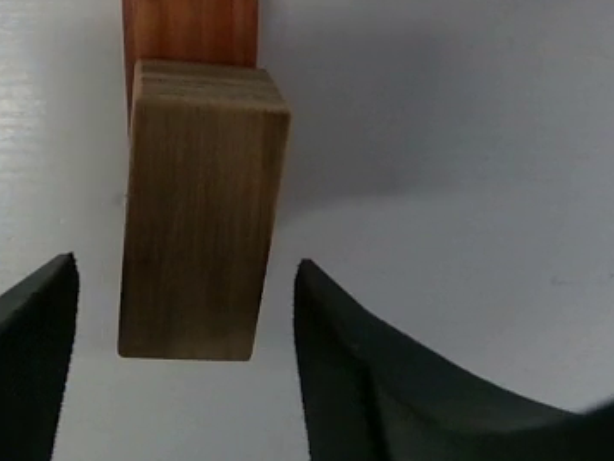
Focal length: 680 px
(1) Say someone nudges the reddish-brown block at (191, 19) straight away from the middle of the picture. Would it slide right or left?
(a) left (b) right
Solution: a
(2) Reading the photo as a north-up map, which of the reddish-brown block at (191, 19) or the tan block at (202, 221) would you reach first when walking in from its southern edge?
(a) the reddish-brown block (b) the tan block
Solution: b
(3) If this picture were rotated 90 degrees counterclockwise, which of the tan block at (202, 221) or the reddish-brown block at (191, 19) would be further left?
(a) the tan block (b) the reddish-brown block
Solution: b
